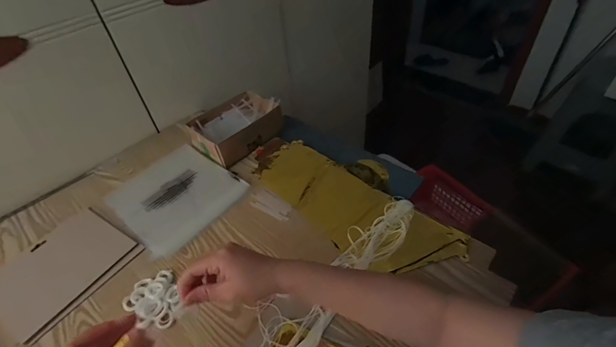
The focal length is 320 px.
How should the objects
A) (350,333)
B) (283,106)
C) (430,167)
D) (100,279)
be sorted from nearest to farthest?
(350,333) → (100,279) → (430,167) → (283,106)

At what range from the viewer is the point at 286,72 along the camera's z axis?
108.9 cm

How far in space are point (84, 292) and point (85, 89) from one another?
0.392 meters

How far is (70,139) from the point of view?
64.1cm

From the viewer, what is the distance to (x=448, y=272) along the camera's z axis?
19.64 inches

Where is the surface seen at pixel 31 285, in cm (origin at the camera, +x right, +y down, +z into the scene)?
(-45.2, 18.3, 52.3)

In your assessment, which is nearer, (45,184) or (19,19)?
(19,19)

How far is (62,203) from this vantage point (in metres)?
0.658

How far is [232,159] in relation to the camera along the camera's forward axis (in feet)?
2.306

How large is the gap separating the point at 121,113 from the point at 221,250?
53.1cm

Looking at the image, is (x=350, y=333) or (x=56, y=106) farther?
(x=56, y=106)

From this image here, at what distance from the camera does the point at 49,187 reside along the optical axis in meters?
0.647

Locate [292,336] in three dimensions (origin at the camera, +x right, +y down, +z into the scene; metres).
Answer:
(-0.022, 0.224, 0.438)

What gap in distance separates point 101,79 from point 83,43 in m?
0.071

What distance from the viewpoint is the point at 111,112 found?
688 mm

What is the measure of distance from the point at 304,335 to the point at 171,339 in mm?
188

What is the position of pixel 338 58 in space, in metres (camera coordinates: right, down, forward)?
(0.123, -0.461, 1.285)

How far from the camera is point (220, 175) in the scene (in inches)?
26.64

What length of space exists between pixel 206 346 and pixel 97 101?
1.754 ft

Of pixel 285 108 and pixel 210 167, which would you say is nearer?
pixel 210 167

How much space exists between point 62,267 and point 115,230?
0.316 feet

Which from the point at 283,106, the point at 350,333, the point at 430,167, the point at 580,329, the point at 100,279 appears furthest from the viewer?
the point at 283,106

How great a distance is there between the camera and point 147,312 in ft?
1.529
